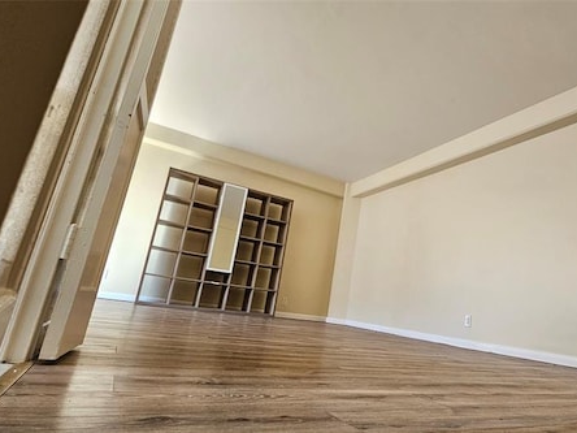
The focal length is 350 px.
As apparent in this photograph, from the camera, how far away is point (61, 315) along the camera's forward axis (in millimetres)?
1050

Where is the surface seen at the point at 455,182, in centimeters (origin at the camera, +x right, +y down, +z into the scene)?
(209, -42, 424)

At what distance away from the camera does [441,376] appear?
1572 millimetres

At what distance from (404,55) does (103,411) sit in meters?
3.19

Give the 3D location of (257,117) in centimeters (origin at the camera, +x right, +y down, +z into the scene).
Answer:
(-38, -126, 448)

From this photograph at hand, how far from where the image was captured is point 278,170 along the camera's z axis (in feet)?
19.2

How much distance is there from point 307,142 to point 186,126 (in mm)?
1735

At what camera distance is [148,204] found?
16.7ft

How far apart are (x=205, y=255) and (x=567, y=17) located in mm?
4538

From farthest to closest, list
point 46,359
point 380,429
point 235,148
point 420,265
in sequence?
point 235,148 > point 420,265 > point 46,359 > point 380,429

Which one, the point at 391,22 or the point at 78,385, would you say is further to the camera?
the point at 391,22

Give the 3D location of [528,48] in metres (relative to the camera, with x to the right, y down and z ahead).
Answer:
(1.91, -1.33, 2.68)

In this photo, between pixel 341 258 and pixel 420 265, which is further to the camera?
pixel 341 258

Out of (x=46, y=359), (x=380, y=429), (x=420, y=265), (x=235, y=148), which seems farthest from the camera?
(x=235, y=148)

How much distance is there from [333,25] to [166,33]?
167cm

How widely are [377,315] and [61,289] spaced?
14.8ft

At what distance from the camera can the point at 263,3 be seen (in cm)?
268

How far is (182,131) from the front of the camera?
5.24 metres

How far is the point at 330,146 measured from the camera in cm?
499

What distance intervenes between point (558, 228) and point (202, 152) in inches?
180

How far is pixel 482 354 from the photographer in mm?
2970

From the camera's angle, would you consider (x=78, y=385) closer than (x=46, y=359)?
Yes

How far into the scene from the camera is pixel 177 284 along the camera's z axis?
16.5ft
